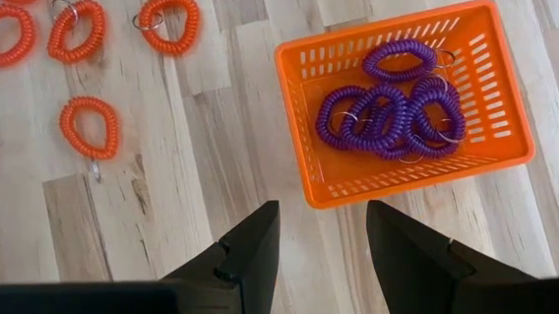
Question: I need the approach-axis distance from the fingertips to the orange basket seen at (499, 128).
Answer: 4.9 inches.

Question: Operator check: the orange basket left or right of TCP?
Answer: Right, as far as I can tell.

